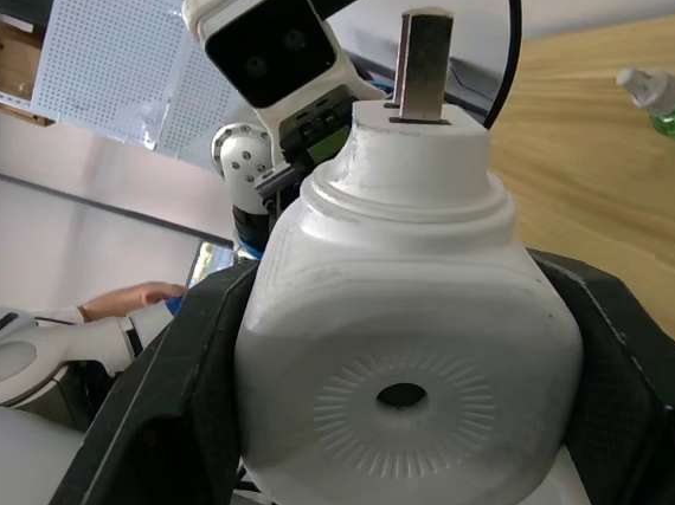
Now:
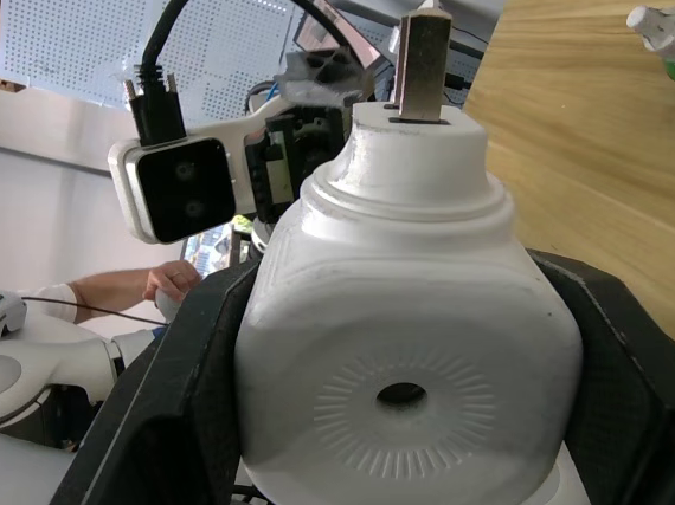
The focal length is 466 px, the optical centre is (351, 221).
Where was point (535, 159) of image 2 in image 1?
[537, 202]
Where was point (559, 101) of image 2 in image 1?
[559, 151]
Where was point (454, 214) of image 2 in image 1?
moved
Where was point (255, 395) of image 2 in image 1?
on the gripper
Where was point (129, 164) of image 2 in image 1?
moved
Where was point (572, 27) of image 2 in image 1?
[571, 87]
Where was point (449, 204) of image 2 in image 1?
moved
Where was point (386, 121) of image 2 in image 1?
on the gripper
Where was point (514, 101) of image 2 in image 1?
[518, 151]
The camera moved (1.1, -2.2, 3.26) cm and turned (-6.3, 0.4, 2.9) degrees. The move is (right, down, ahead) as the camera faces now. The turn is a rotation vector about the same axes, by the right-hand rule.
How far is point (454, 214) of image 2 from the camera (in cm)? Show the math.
In image 1: it moved, so can't triangulate
Depth ≈ 7.1 cm
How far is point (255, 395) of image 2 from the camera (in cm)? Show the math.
In image 1: it moves with the camera, so can't triangulate
Depth ≈ 7.2 cm
